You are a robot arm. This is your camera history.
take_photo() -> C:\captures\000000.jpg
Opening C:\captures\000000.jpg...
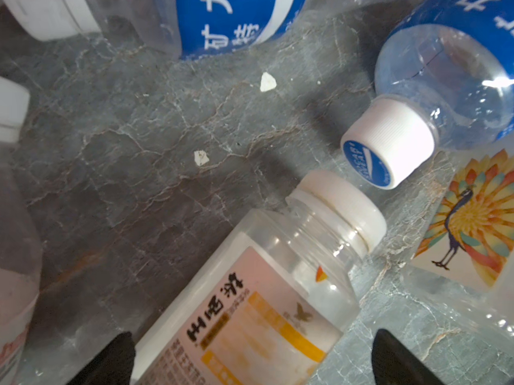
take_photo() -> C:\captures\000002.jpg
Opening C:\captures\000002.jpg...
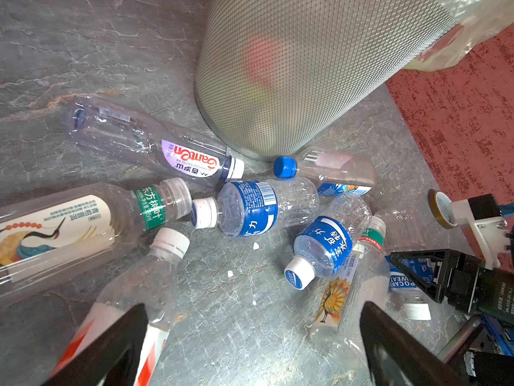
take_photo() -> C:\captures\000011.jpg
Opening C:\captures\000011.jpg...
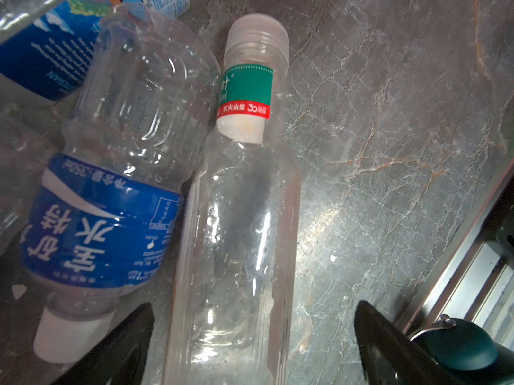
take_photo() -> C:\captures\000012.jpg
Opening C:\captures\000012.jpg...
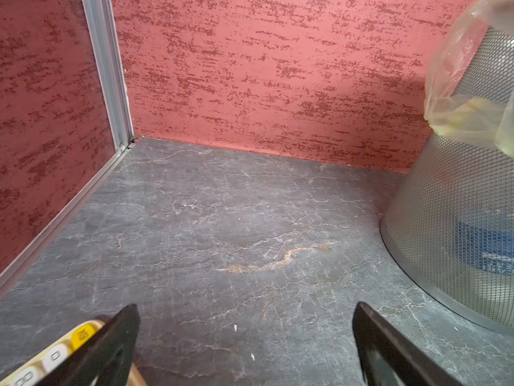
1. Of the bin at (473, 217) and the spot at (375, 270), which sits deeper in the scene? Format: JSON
{"estimate": "spot at (375, 270)"}
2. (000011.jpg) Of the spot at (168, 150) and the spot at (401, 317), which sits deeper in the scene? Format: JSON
{"estimate": "spot at (401, 317)"}
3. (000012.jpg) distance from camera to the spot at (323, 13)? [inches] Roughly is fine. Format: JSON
{"estimate_in": 15}
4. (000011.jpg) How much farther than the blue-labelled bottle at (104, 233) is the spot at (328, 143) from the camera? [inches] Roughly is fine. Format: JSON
{"estimate_in": 3}
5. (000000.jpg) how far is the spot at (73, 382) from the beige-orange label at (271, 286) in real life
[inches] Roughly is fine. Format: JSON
{"estimate_in": 2}
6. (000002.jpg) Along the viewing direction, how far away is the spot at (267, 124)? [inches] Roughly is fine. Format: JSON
{"estimate_in": 11}
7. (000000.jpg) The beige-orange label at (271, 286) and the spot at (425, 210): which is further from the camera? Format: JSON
{"estimate": "spot at (425, 210)"}
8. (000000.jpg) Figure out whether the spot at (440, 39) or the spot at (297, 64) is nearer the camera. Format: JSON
{"estimate": "spot at (440, 39)"}
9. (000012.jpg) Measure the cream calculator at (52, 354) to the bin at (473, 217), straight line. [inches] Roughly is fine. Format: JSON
{"estimate_in": 16}
